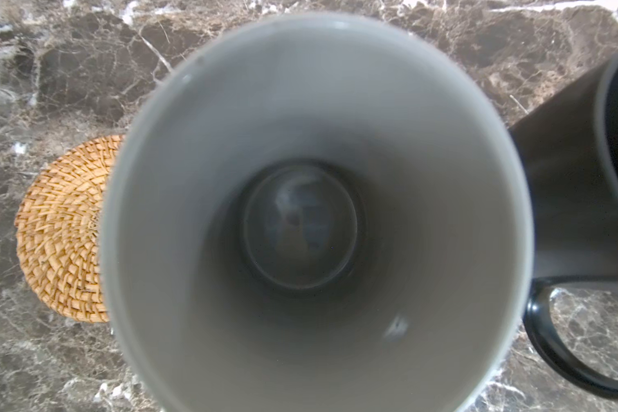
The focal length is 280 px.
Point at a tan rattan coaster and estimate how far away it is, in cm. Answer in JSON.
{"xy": [63, 199], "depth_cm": 16.8}
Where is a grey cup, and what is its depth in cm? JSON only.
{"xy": [325, 375], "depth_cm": 7.1}
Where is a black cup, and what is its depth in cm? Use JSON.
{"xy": [598, 237], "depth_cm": 8.8}
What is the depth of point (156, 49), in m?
0.194
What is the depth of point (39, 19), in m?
0.194
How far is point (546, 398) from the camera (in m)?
0.168
